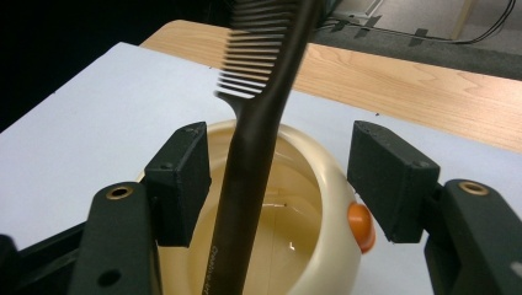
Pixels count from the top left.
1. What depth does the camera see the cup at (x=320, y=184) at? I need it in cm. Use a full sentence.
From where the picture was taken, the cup at (x=320, y=184) is about 10.1 centimeters away.
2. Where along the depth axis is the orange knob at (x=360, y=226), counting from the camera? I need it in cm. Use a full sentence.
Along the camera's viewing axis, the orange knob at (x=360, y=226) is 9.4 centimeters out.
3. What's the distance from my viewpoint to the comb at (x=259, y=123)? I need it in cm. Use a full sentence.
Judging by eye, the comb at (x=259, y=123) is 8.8 centimeters from the camera.
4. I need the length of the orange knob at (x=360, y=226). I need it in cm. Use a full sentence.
The span of the orange knob at (x=360, y=226) along its longest direction is 1.8 centimeters.
